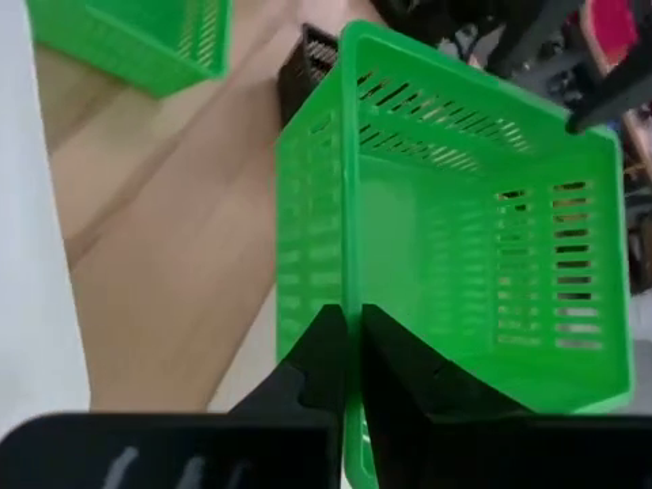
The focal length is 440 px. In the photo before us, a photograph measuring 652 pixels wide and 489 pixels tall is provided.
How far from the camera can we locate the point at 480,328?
21.0cm

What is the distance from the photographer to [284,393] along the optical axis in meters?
0.06

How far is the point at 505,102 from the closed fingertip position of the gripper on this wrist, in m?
0.10

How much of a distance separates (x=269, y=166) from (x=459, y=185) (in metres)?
0.17

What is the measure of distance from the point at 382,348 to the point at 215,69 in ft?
0.76

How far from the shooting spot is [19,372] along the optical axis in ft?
0.66

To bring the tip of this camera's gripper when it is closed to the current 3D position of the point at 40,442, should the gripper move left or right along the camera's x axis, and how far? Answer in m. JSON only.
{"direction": "left", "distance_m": 0.028}

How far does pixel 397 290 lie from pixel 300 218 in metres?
0.08

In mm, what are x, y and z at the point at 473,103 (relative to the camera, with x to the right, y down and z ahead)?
(51, -49, 155)

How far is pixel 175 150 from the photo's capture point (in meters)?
0.29

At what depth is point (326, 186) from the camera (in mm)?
117

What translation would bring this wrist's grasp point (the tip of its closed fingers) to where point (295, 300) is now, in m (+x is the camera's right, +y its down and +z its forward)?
(-0.014, -0.002, 0.023)

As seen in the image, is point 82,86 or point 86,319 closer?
point 86,319

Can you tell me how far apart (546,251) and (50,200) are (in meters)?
0.25

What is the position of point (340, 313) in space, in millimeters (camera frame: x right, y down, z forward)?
(3, 15, 99)

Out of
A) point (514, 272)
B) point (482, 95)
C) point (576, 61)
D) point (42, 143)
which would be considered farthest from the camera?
point (576, 61)

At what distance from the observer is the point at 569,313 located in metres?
0.19

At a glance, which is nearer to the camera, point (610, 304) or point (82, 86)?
point (610, 304)

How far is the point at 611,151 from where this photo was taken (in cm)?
18.8

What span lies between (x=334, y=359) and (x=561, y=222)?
0.16 metres

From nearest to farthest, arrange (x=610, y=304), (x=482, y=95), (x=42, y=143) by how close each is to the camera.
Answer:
(x=482, y=95)
(x=610, y=304)
(x=42, y=143)

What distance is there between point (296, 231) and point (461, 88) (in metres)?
0.07

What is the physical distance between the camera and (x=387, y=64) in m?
0.13

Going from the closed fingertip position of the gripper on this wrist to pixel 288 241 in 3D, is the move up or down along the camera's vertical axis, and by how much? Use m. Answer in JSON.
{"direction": "up", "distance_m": 0.020}

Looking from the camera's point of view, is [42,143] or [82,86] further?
[82,86]

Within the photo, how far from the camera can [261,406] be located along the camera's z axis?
0.192ft

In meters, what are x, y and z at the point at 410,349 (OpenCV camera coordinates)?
(0.015, 0.019, 0.080)
